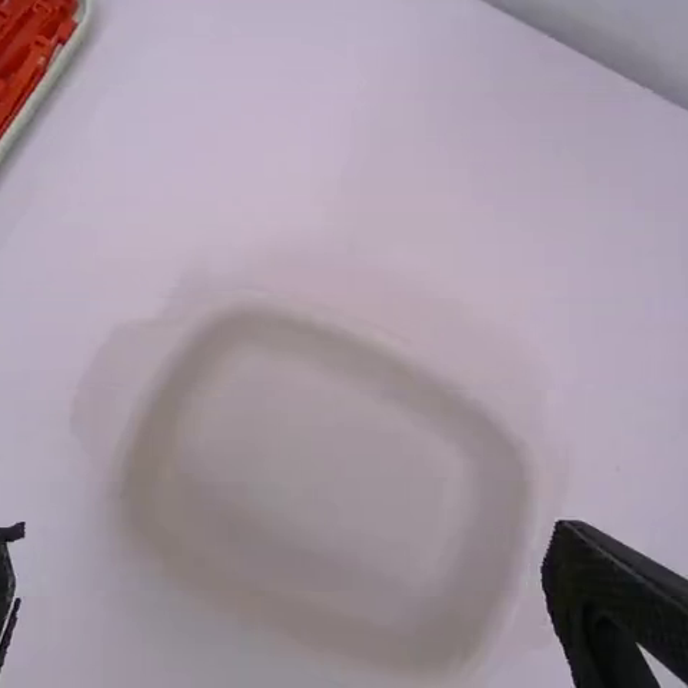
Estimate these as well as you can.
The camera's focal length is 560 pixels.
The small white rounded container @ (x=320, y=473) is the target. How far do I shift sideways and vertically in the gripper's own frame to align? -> right 0.019 meters / down 0.109 meters
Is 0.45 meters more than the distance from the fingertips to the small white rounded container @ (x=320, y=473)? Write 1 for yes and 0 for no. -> 1
